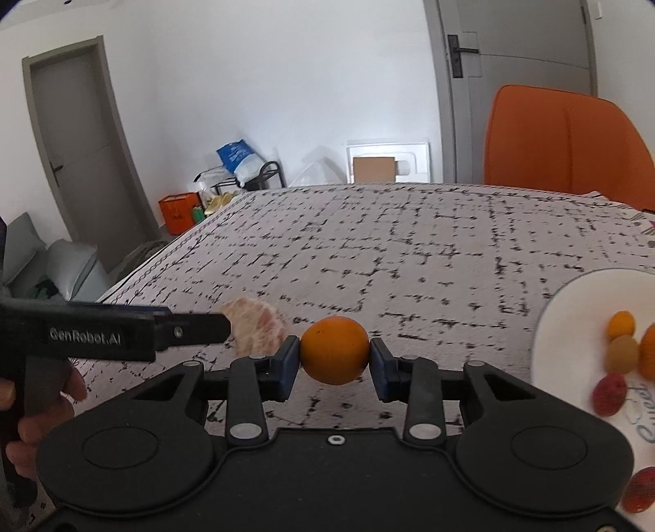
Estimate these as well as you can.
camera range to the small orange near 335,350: 120 millimetres.
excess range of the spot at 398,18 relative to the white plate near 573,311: 968 millimetres.
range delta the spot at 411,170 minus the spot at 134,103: -341 millimetres.
